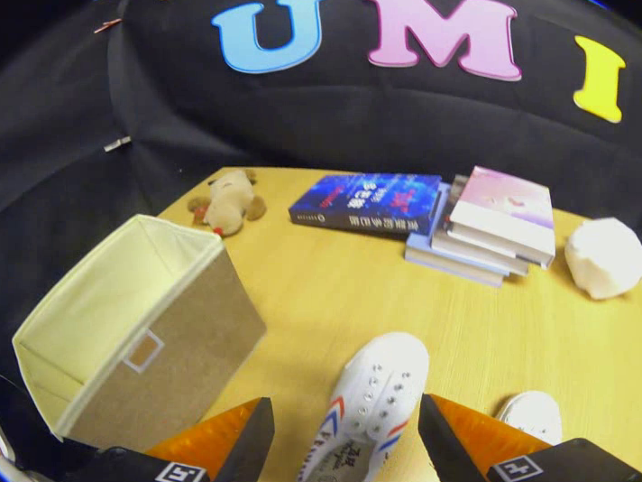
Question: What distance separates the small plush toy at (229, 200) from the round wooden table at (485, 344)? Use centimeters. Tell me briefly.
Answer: ~54.0 cm

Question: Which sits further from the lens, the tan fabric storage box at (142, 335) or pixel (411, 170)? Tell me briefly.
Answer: I think pixel (411, 170).

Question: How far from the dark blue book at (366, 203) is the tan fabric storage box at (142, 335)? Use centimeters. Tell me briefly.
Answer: Looks like 40.6 cm.

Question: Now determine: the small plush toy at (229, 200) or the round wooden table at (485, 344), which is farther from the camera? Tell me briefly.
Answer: It's the small plush toy.

